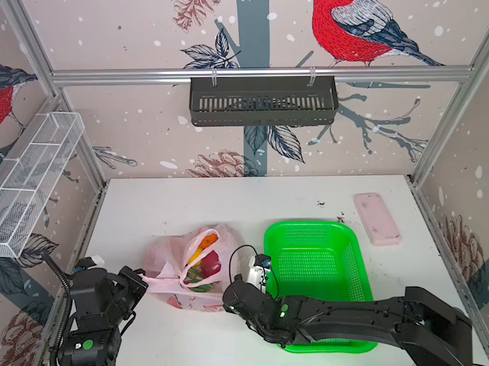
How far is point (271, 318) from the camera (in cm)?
64.1
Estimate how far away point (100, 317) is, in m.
0.561
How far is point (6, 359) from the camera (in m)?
0.790
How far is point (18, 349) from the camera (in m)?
0.831
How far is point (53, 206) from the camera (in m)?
1.010
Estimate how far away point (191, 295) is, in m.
0.802
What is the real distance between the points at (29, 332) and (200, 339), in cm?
45.1
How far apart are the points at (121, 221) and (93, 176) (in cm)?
25.0
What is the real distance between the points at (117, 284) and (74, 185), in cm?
61.4
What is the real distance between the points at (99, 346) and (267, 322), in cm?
29.4
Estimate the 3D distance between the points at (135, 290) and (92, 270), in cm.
11.1
